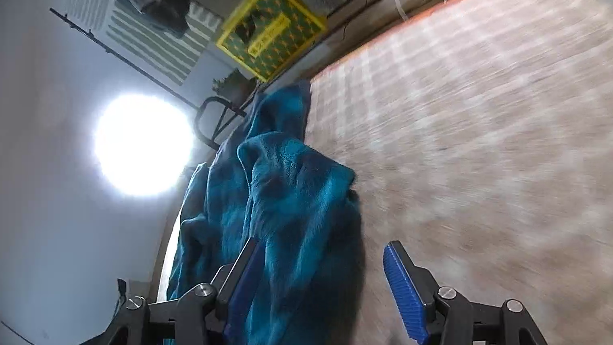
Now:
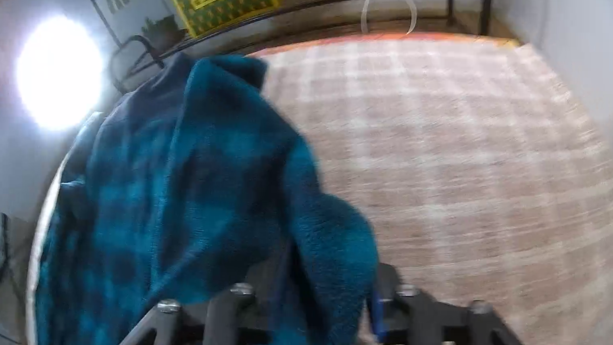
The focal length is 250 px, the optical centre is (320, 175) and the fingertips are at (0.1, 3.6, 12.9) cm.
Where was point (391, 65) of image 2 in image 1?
[429, 38]
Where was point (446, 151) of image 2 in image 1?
[490, 87]
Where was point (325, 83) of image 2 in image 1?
[383, 74]
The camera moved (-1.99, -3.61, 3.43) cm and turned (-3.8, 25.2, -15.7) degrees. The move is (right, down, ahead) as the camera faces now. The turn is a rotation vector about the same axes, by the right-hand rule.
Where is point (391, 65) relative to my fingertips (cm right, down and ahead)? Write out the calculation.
Match in image 1: (429, 38)
Lens distortion: too large to triangulate
Estimated depth ≈ 23.6 cm
Right of the camera ≈ 7.4 cm
Down from the camera ≈ -11.5 cm
From the fingertips = (right, down, depth) - fingertips = (7.4, -11.5, 23.6) - (0.1, 3.6, 12.9) = (7.3, -15.1, 10.7) cm
Between the fingers? no
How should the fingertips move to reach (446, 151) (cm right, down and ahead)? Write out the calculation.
Match in image 1: (490, 87)
Lens distortion: too large to triangulate
Estimated depth ≈ 16.9 cm
Right of the camera ≈ 9.4 cm
Down from the camera ≈ -1.8 cm
From the fingertips = (right, down, depth) - fingertips = (9.4, -1.8, 16.9) - (0.1, 3.6, 12.9) = (9.3, -5.4, 4.0) cm
Between the fingers? no
